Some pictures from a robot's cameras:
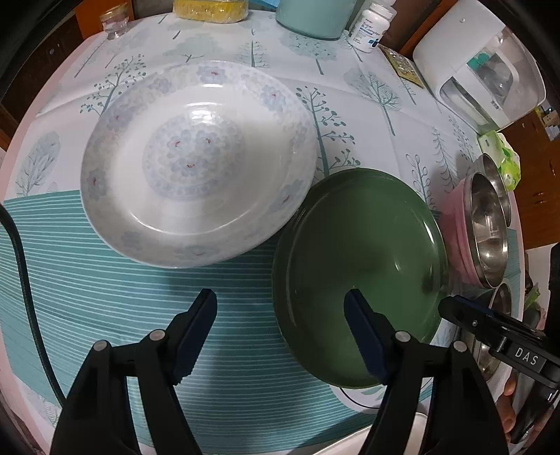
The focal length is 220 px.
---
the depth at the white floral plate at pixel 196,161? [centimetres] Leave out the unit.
14.7
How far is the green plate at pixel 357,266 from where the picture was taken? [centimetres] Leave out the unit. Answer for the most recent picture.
15.6
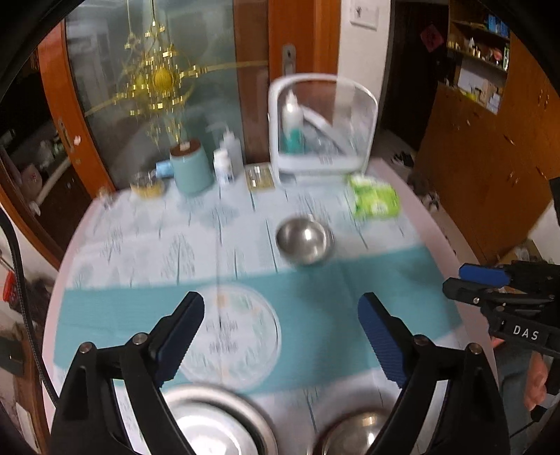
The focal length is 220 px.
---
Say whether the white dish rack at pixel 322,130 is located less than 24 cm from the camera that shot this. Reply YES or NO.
NO.
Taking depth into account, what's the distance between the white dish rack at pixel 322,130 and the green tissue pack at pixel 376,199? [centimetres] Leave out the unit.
20.7
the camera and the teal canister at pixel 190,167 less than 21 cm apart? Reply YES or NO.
NO.
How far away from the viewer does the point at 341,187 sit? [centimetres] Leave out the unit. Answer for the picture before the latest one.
15.1
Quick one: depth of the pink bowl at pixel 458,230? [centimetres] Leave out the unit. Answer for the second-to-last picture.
14.1
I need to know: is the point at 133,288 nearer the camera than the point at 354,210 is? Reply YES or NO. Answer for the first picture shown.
YES.
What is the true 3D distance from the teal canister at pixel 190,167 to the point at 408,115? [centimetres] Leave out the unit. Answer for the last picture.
298.8
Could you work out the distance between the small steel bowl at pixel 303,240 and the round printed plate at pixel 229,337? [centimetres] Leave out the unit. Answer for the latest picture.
23.0
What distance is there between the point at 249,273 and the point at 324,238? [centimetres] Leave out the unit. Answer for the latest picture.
16.1
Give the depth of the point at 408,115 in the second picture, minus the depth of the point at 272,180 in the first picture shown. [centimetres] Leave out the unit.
203.5
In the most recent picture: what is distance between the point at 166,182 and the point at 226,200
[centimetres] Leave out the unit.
25.2
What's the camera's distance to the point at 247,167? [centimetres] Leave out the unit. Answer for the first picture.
15.7
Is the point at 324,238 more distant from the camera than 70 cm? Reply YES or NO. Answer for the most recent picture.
NO.
